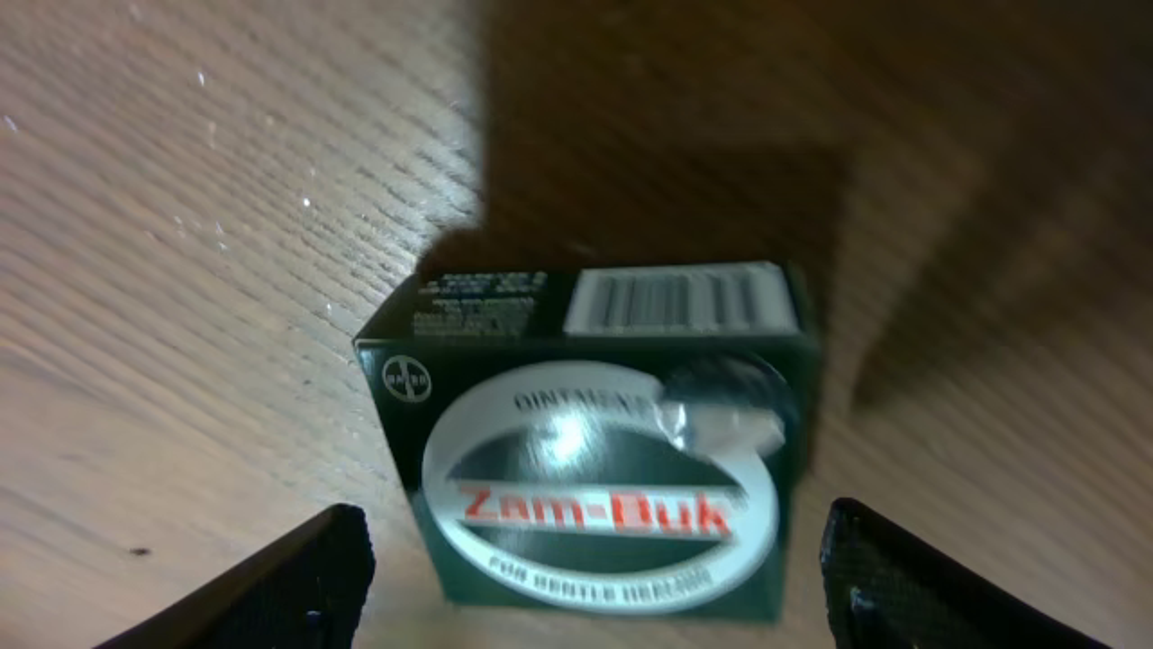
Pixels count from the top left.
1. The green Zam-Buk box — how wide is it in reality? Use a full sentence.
The physical width of the green Zam-Buk box comes out to 62 mm.
